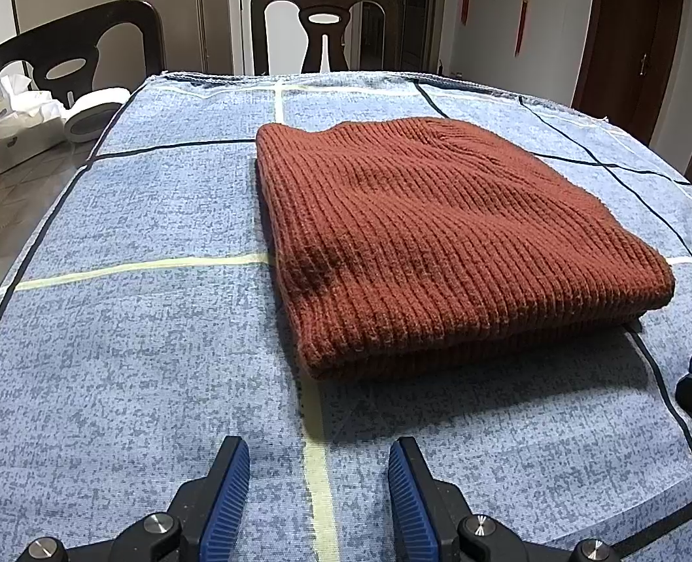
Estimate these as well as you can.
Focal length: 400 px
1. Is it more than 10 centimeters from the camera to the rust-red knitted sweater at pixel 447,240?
yes
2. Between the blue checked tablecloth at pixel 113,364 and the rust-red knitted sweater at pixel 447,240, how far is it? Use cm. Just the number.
13.8
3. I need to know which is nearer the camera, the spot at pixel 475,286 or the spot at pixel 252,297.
spot at pixel 475,286
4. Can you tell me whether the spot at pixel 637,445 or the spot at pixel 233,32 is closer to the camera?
spot at pixel 637,445
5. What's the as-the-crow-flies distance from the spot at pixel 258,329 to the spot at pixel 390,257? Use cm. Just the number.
5.9
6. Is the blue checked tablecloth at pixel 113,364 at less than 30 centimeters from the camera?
yes
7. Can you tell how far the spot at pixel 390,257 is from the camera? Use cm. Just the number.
14.2
